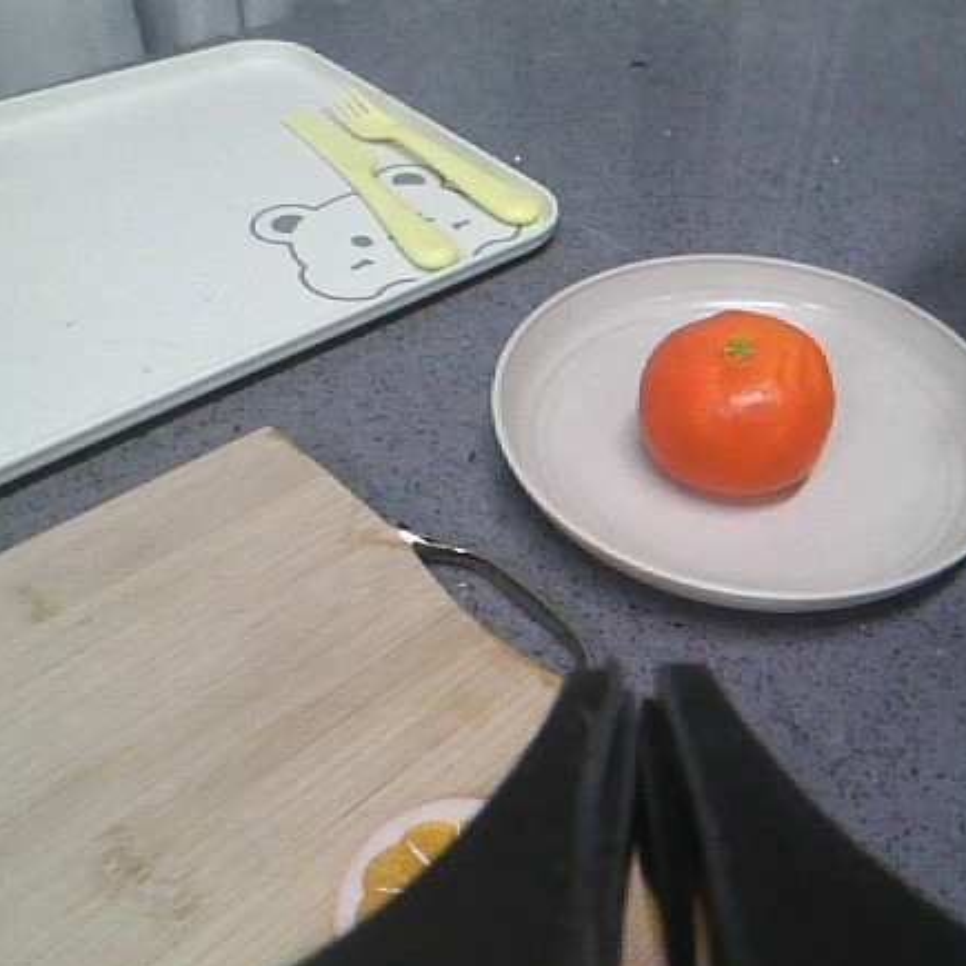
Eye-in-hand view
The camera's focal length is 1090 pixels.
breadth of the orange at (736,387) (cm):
6.9
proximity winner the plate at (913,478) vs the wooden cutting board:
wooden cutting board
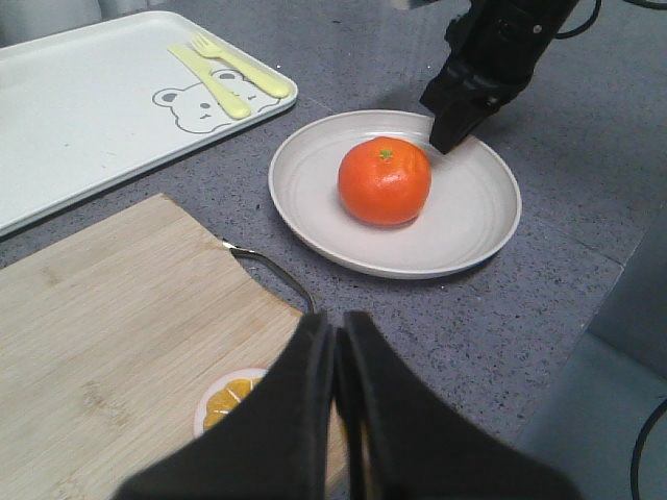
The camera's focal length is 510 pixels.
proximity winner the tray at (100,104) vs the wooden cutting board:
wooden cutting board
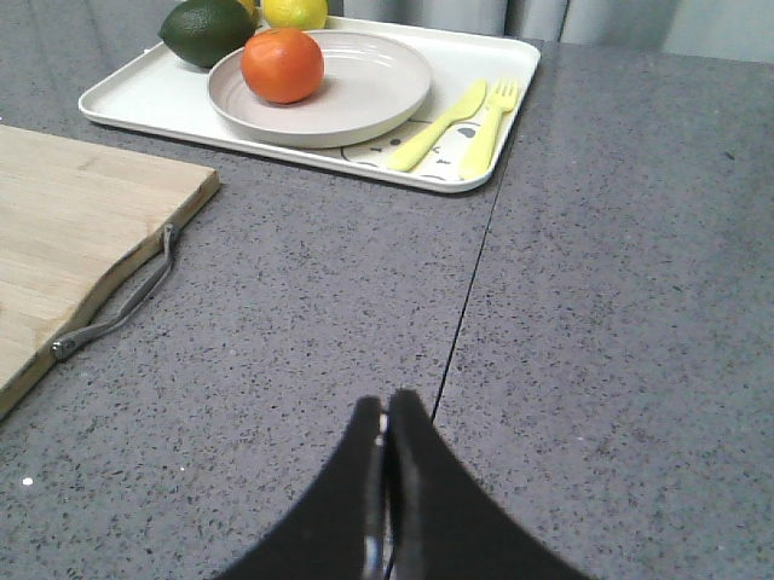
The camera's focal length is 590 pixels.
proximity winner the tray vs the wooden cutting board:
wooden cutting board
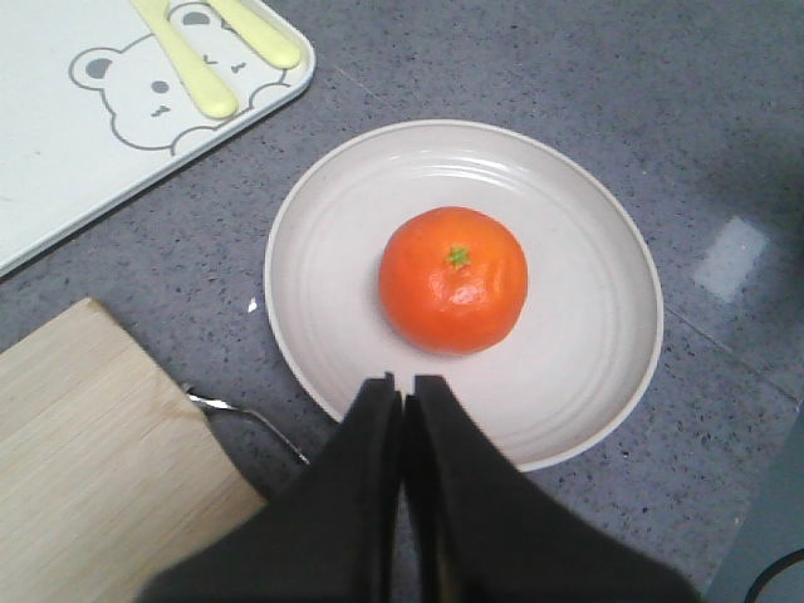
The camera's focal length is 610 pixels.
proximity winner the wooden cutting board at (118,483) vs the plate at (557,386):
wooden cutting board
